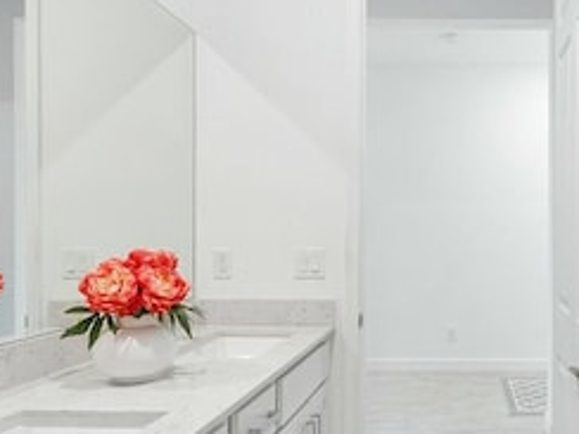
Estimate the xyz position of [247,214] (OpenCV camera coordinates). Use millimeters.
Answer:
(-131, -3, 2707)

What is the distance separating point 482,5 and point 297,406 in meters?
2.59

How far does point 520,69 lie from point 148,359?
4.84 meters

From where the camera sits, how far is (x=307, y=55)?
2658mm

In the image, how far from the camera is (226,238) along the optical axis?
2.73 m

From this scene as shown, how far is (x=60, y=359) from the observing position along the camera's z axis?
199 centimetres

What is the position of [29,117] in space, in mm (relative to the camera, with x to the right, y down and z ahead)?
(-607, -239, 1905)

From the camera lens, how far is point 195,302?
2.73 meters

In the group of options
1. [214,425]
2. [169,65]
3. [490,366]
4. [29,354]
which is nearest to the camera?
[214,425]

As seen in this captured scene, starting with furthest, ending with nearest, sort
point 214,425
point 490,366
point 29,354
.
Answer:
point 490,366, point 29,354, point 214,425

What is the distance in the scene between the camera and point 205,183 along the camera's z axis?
9.03 feet

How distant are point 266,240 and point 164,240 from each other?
14.8 inches

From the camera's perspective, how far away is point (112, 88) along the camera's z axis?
90.4 inches

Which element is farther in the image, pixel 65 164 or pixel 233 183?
pixel 233 183

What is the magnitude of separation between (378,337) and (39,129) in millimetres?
4359

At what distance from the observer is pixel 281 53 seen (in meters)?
2.69

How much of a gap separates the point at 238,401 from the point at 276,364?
375mm

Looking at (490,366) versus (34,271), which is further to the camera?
(490,366)

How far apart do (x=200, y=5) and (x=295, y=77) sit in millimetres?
452

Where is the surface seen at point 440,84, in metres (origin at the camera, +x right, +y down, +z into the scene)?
(1.32, -1.15, 5.80)

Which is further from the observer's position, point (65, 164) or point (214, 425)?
point (65, 164)

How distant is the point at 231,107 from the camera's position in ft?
8.98

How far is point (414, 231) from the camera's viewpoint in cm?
581
